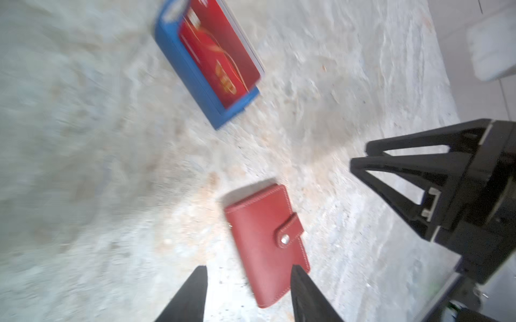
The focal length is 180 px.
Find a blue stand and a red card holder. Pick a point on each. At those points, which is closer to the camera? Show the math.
Blue stand: at (169, 43), depth ≈ 16.8 cm
Red card holder: at (267, 230), depth ≈ 20.0 cm
Compare the depths: 16.8 < 20.0
Answer: blue stand
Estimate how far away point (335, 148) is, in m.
0.258
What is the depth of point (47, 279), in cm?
13.8
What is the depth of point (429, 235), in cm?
14.6
